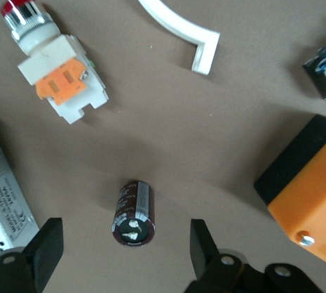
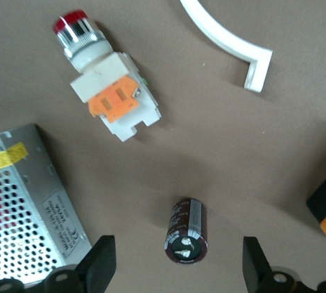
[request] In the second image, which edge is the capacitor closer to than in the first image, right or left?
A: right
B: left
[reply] A
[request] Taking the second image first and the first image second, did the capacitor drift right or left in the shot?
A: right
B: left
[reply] B
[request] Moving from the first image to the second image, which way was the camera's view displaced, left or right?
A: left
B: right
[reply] A
